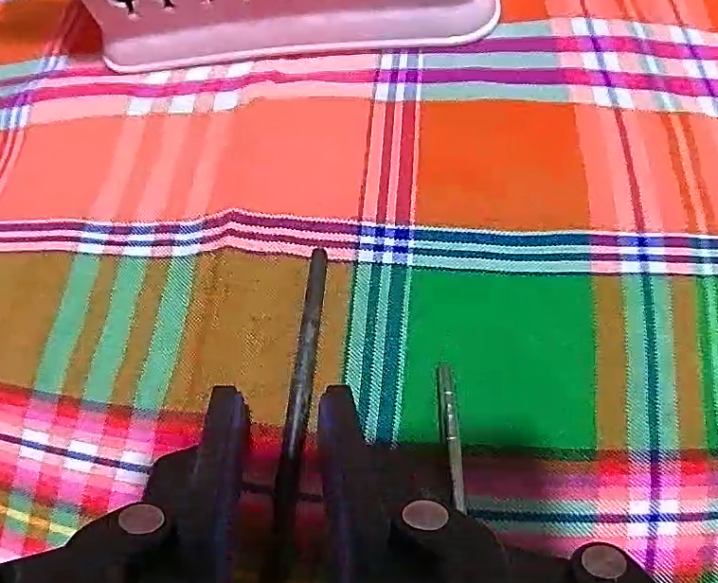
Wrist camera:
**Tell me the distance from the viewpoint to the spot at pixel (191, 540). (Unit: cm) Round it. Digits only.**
8

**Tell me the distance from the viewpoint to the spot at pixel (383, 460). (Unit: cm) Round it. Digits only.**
10

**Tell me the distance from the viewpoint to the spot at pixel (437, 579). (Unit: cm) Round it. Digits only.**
7

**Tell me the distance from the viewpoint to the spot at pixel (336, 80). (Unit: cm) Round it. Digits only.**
17

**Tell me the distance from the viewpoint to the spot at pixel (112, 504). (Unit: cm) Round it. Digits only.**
13

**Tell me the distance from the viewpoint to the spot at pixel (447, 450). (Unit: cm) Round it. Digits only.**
12

